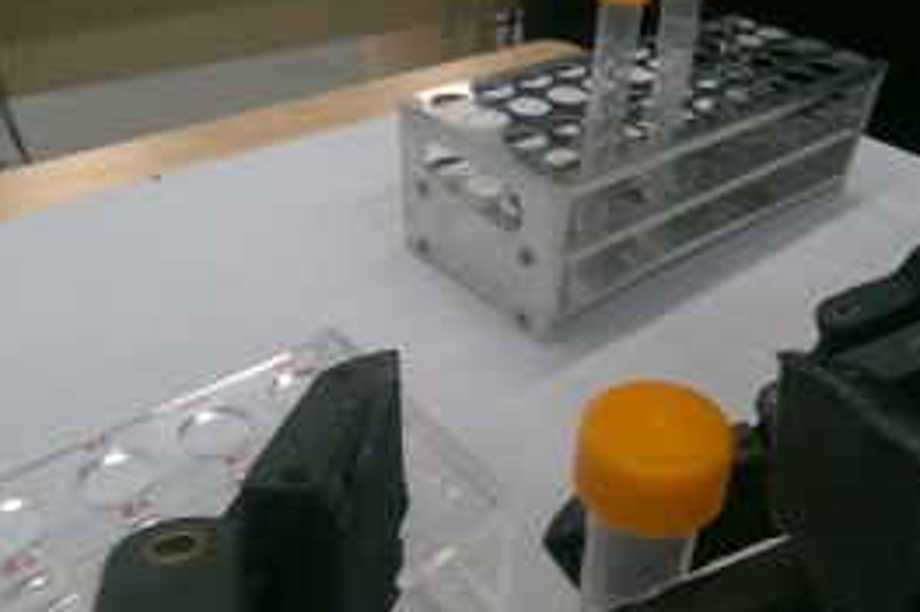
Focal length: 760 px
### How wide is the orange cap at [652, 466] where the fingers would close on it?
2.0 centimeters

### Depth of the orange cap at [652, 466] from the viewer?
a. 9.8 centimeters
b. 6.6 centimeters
a

